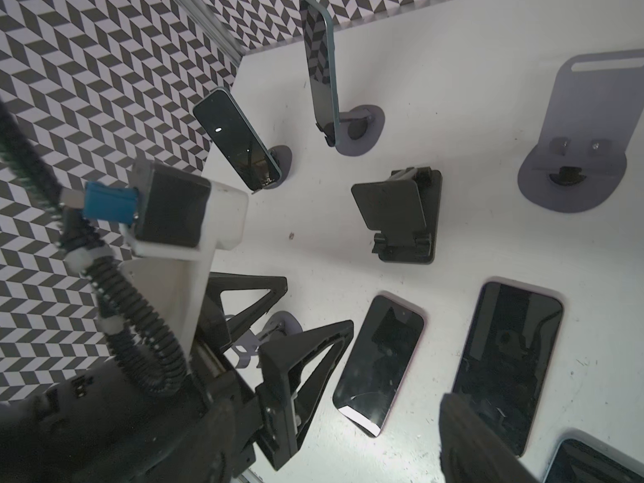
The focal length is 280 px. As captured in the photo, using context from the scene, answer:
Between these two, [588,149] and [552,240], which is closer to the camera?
[588,149]

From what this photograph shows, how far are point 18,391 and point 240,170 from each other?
0.56 metres

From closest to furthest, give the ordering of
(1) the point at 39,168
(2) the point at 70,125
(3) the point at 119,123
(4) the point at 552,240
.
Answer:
1. (1) the point at 39,168
2. (4) the point at 552,240
3. (2) the point at 70,125
4. (3) the point at 119,123

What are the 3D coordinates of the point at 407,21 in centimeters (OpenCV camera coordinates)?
(13.7, -32.5, 46.1)

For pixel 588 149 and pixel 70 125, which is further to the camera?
pixel 70 125

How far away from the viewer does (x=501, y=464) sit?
5.8cm

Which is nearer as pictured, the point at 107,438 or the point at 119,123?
the point at 107,438

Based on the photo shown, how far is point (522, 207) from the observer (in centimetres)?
30.1

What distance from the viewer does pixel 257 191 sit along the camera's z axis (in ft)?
1.63

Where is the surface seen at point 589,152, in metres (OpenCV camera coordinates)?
(0.223, -0.070, 0.232)

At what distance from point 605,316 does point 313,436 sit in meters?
0.34

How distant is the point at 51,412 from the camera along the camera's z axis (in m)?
0.12

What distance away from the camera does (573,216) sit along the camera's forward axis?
276 mm

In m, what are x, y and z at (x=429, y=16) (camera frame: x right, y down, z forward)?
(0.164, -0.318, 0.440)

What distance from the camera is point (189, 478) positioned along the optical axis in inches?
2.40

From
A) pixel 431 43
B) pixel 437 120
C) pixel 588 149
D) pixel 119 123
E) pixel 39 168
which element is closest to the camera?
pixel 39 168

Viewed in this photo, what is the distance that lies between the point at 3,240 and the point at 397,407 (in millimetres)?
657

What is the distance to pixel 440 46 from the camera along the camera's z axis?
41.5cm

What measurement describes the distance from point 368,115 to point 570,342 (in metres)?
0.36

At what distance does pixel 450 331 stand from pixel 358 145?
28.2 centimetres

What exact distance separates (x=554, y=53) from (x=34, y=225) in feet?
2.65

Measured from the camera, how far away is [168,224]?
0.406ft

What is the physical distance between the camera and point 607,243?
0.26 metres
